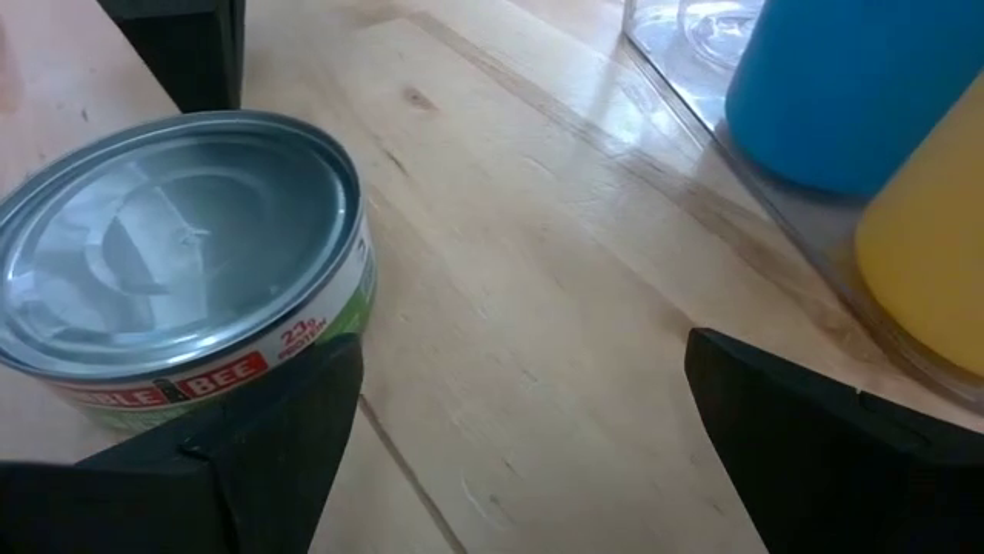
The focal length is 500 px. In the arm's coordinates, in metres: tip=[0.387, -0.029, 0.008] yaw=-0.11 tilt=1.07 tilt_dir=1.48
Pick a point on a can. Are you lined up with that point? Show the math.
Can: pixel (185, 270)
Going straight down, the gripper lands at: (532, 412)
Offset right in the image ≈ -0.076 m
Offset up in the image ≈ 0.016 m
Image right, in the arm's axes = (cos(yaw), sin(yaw)) = (cos(-0.11), sin(-0.11)) = (0.994, -0.110)
Image up, in the arm's axes = (-sin(yaw), cos(yaw)) = (0.110, 0.994)
Move = offset right × image right + offset up × image up = -0.076 × (0.994, -0.110) + 0.016 × (0.110, 0.994) = (-0.074, 0.024) m
Target = tip + move = (0.387, -0.029) + (-0.074, 0.024) = (0.313, -0.005) m
Distance to move = √((-0.074)² + 0.024²) = 0.078 m
Lined up (within 0.02 m)? 0.078 ≥ 0.02, so no
